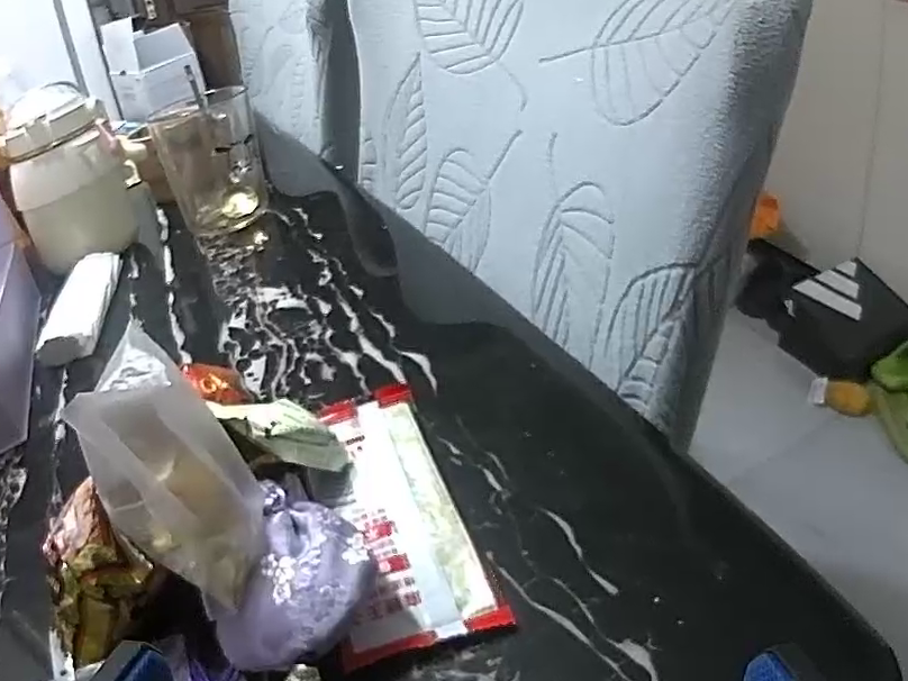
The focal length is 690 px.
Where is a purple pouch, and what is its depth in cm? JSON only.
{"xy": [314, 577], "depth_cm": 20.7}
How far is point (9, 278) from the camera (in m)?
0.413
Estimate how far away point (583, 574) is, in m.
0.240
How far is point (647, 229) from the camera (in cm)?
32.4
